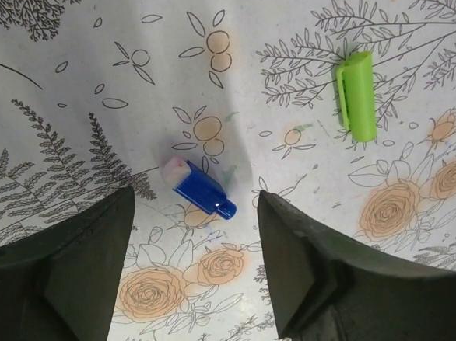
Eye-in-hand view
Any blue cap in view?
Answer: Yes.
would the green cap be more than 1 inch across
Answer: No.
